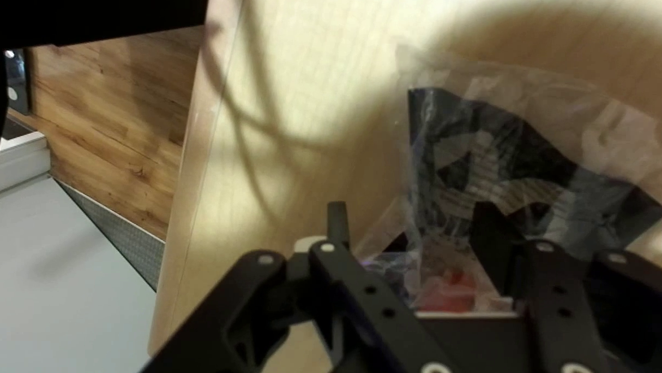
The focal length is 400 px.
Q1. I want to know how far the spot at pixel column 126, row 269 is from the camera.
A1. about 163.4 cm

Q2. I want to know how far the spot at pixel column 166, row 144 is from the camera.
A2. about 130.9 cm

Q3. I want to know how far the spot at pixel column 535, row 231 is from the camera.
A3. about 16.4 cm

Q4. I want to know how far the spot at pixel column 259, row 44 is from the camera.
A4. about 19.6 cm

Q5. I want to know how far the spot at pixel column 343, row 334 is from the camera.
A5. about 10.3 cm

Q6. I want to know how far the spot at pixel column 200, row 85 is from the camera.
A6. about 22.0 cm

